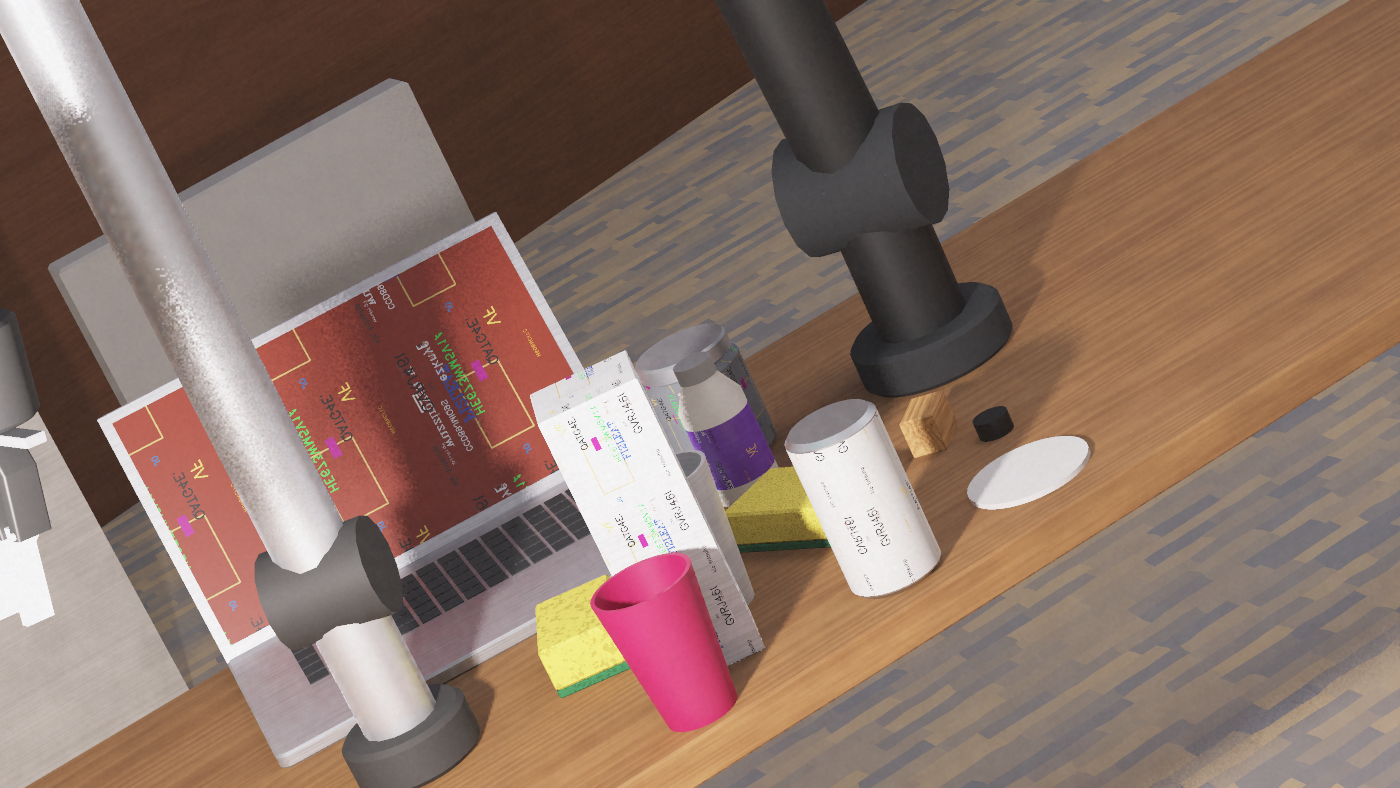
more distant: the box at pixel (637, 487) or the laptop at pixel (396, 453):
The laptop.
the block at pixel (928, 424) range from camera:
2.5 m.
depth to the coaster at pixel (1028, 472):
2.4 m.
the spot at pixel (1112, 217) z distance from camera:
2.8 m.
the spot at pixel (616, 671)-the spot at pixel (710, 166) closer to camera:
The spot at pixel (616, 671).
measured depth of the spot at pixel (395, 203):
4.1 m.
3D distance between the block at pixel (928, 424) and the box at pixel (637, 487):
0.3 m.
the spot at pixel (910, 170) depth:
2.5 m.
